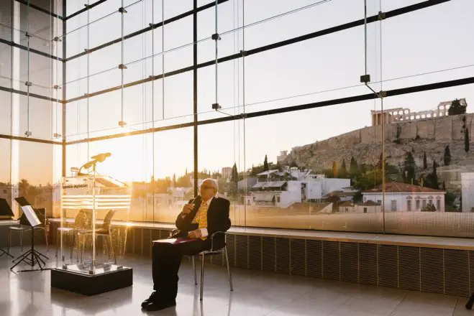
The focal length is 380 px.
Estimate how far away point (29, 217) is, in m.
5.699
